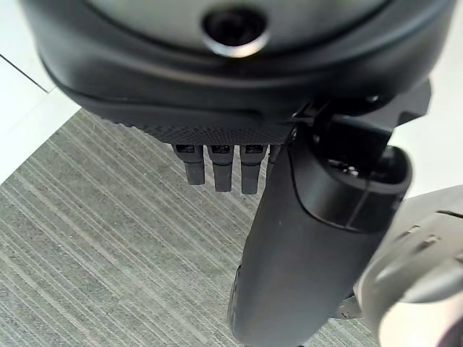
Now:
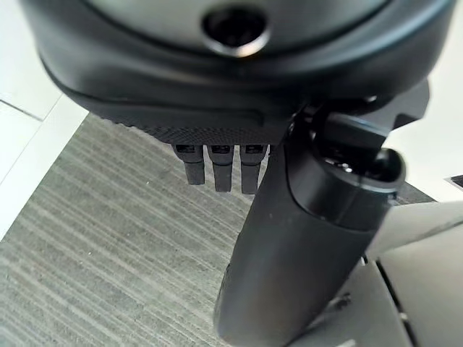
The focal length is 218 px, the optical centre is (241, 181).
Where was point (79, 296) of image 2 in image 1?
[51, 280]
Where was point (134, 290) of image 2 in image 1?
[112, 282]
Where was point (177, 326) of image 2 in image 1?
[151, 325]
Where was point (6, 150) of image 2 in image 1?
[2, 115]
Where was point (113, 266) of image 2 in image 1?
[93, 253]
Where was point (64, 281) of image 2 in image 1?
[38, 262]
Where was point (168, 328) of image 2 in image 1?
[141, 326]
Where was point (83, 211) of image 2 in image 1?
[72, 192]
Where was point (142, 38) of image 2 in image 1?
on the gripper
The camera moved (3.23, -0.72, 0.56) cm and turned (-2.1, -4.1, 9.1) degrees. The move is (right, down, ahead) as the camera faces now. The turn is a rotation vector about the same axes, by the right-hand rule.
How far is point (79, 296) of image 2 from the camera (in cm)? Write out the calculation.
Match in image 1: (51, 280)
Lens distortion: small
With the camera's turn undone = (51, 280) rotated by (2.1, 4.1, -9.1) degrees = (95, 291)
Disparity in x = 95 - 79 = 16 px
Pixels from centre = 95 - 241 = -146 px
Depth = (focal length * move right - pixels from centre * move ahead) / disparity = (218 * 3.23 - (-146) * 0.56) / 16 = (704.14 - (-81.76)) / 16 = 785.9 / 16 = 49.1 cm
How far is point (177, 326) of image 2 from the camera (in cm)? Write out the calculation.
Match in image 1: (151, 325)
Lens distortion: small
With the camera's turn undone = (151, 325) rotated by (2.1, 4.1, -9.1) degrees = (192, 321)
Disparity in x = 192 - 177 = 15 px
Pixels from centre = 192 - 241 = -49 px
Depth = (focal length * move right - pixels from centre * move ahead) / disparity = (218 * 3.23 - (-49) * 0.56) / 15 = (704.14 - (-27.44)) / 15 = 731.58 / 15 = 48.8 cm
